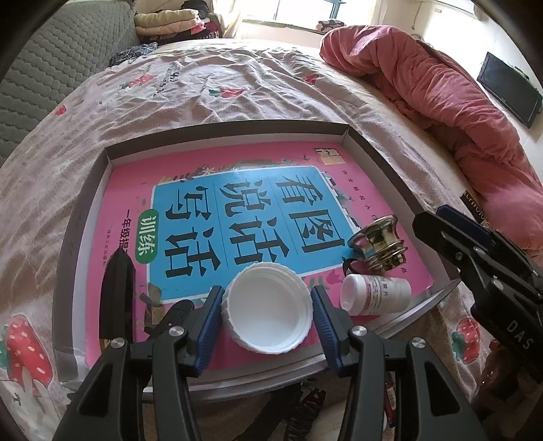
Need depth of the spot at x=260, y=227 from the camera. Answer in cm. Format: JSON
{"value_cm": 15.9}

How far into the scene is the spot at x=203, y=99, counting from the camera? Answer in cm. Format: JSON
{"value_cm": 27.1}

How far is the spot at x=176, y=88 to the spot at x=199, y=302? Answer in cm. Format: JSON
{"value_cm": 39.4}

Say the depth of the spot at x=199, y=302. Answer in cm. Format: JSON
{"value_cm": 12.3}

